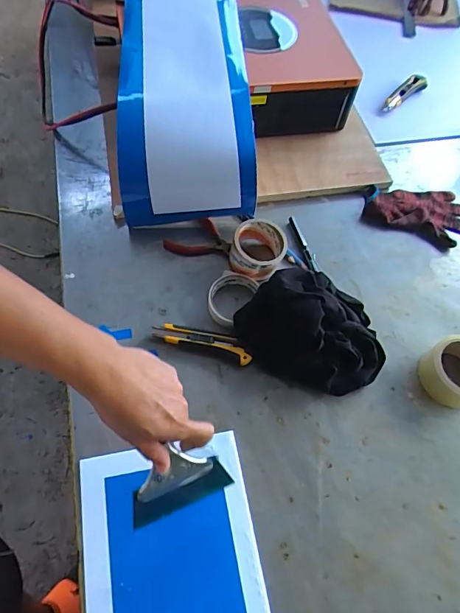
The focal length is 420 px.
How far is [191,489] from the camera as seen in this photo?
489mm

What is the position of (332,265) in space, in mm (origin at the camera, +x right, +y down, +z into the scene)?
(172, -69, 716)

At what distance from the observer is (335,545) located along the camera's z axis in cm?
52.1

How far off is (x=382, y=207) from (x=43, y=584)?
1215 mm

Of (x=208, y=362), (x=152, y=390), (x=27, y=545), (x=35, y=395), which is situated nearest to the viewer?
(x=152, y=390)

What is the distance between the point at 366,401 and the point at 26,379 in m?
1.128

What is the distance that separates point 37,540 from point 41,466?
0.187m

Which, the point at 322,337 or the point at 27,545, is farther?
the point at 27,545

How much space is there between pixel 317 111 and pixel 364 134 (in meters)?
0.115

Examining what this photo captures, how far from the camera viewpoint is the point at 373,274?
715 mm

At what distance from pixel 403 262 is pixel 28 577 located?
1.188 meters

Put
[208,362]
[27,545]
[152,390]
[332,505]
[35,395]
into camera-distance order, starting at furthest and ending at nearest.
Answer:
1. [35,395]
2. [27,545]
3. [208,362]
4. [332,505]
5. [152,390]

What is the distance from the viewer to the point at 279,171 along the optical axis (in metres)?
0.797

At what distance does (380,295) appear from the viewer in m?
0.694

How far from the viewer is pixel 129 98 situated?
77.4cm

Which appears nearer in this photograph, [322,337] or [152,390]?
[152,390]

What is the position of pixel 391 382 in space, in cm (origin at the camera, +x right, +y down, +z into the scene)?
(24.2, 11.3, 63.4)

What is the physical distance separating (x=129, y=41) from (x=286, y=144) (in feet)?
1.136

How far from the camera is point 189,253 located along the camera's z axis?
2.353 feet

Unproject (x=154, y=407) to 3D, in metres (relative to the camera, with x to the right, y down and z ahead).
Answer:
(-0.074, 0.099, 0.416)

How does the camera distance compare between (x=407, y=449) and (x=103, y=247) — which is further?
(x=103, y=247)

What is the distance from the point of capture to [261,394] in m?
0.609

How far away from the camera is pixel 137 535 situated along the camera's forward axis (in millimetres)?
500
